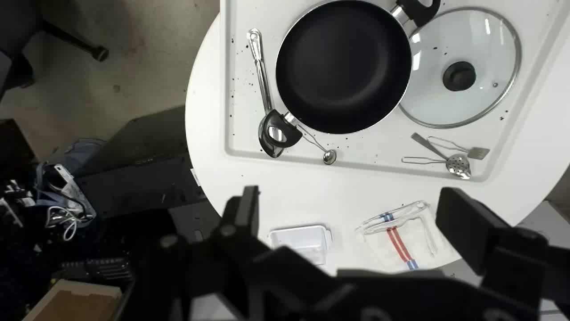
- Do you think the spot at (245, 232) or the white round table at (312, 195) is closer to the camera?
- The spot at (245, 232) sits closer.
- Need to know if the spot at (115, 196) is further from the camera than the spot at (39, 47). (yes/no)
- No
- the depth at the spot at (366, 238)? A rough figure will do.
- 91 centimeters or so.
